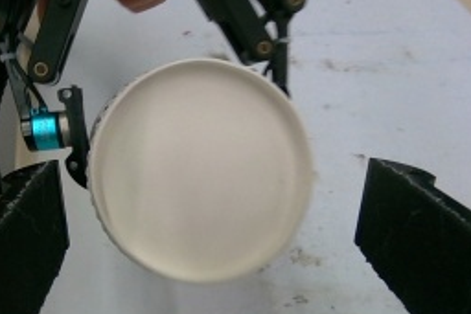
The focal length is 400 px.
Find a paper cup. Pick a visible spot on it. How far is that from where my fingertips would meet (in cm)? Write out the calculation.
Where the fingertips would meet: pixel (211, 228), depth: about 11.2 cm
Paper cup: pixel (186, 204), depth: about 11.7 cm
Ahead = object depth - fingertip depth = 11.7 - 11.2 = 0.5 cm
Right of the fingertips: about -0.7 cm
Down from the fingertips: about -0.7 cm
Straight-line distance = sqrt(ahead^2 + right^2 + down^2) = sqrt(0.5^2 + (-0.7)^2 + (-0.7)^2) = 1.1 cm
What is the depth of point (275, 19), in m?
0.159
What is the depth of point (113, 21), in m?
0.405
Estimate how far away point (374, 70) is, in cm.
40.1
